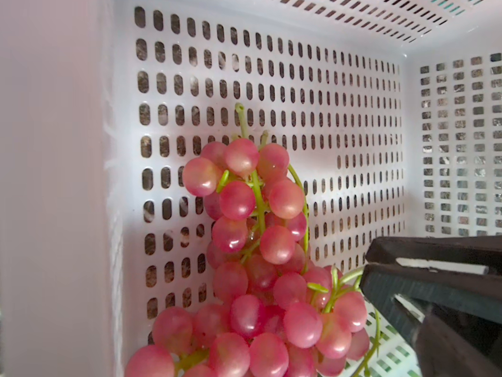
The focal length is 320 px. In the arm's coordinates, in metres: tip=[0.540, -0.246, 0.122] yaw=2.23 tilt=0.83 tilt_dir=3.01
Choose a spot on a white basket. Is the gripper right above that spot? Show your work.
White basket: at (391, 72)
Where the gripper would land: (153, 267)
Offset right in the image ≈ 0.224 m
Offset up in the image ≈ 0.141 m
Image right, in the arm's axes = (cos(yaw), sin(yaw)) = (cos(2.23), sin(2.23)) = (-0.612, 0.790)
Image up, in the arm's axes = (-sin(yaw), cos(yaw)) = (-0.790, -0.612)
Move = offset right · image right + offset up · image up = 0.224 · (-0.612, 0.790) + 0.141 · (-0.790, -0.612) = (-0.248, 0.091) m
Target = tip + move = (0.540, -0.246) + (-0.248, 0.091) = (0.292, -0.155) m
Distance to move = √((-0.248)² + 0.091²) = 0.264 m
Lined up (within 0.02 m)? 0.264 ≥ 0.02, so no
